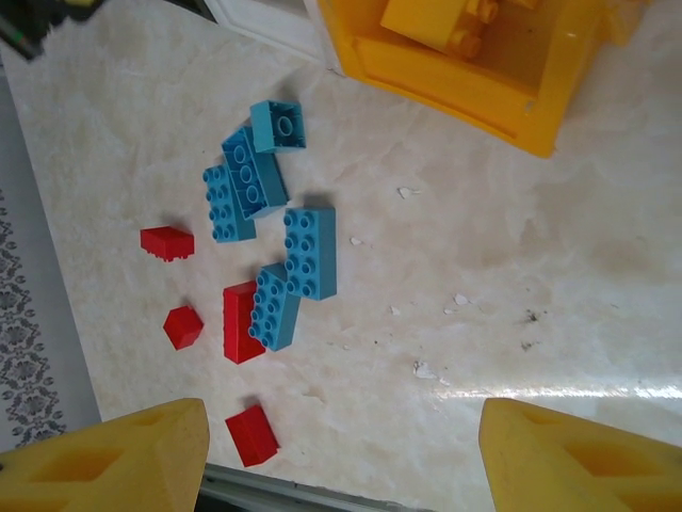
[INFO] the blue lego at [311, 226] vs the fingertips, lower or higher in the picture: higher
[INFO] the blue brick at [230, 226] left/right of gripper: left
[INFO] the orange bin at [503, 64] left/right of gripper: right
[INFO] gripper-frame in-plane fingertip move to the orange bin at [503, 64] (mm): 81 to the right; 70 up
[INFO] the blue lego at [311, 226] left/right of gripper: left
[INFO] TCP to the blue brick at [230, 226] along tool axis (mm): 253
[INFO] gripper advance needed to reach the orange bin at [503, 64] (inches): 6
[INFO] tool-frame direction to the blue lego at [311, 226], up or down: down
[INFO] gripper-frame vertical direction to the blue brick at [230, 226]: down
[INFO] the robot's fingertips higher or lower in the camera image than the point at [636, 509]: higher
